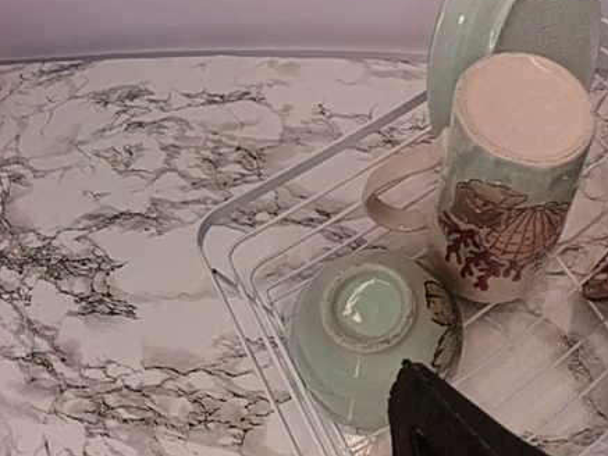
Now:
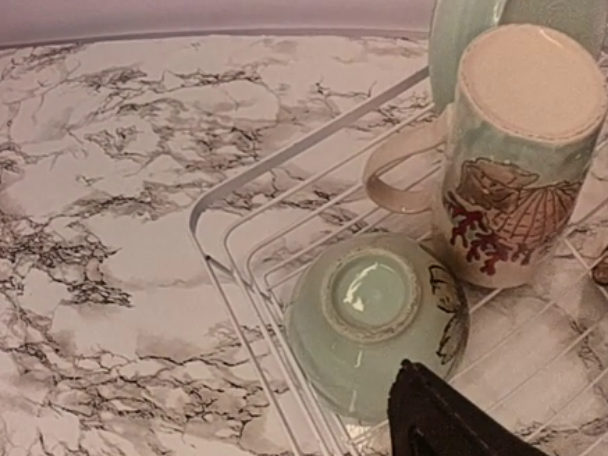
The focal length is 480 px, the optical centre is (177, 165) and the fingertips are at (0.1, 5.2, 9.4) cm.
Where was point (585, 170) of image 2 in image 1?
[573, 190]
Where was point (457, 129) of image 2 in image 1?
[451, 152]
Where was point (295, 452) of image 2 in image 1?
out of view
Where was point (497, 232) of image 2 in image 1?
[489, 250]
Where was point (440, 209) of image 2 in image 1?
[436, 227]
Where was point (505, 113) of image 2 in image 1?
[496, 137]
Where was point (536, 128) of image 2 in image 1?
[525, 151]
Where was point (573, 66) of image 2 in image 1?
[562, 92]
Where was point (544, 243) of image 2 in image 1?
[535, 260]
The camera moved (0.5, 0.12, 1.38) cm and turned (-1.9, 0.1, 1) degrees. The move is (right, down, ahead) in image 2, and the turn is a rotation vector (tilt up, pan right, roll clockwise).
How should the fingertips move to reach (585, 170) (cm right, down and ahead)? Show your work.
In image 1: (573, 190)
Lens distortion: too large to triangulate
Estimated depth ≈ 16.6 cm
Right of the camera ≈ 18.8 cm
Down from the camera ≈ 0.2 cm
From the fingertips = (right, down, depth) − fingertips = (18.8, 0.2, 16.6) − (0.1, 5.2, 9.4) = (18.7, -5.0, 7.2) cm
Is that point where the fingertips would close? no
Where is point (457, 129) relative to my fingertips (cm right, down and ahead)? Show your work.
In image 1: (451, 152)
Lens distortion: too large to triangulate
Estimated depth ≈ 19.8 cm
Right of the camera ≈ 13.1 cm
Down from the camera ≈ -1.6 cm
From the fingertips = (right, down, depth) − fingertips = (13.1, -1.6, 19.8) − (0.1, 5.2, 9.4) = (13.0, -6.8, 10.4) cm
Is that point where the fingertips would close? no
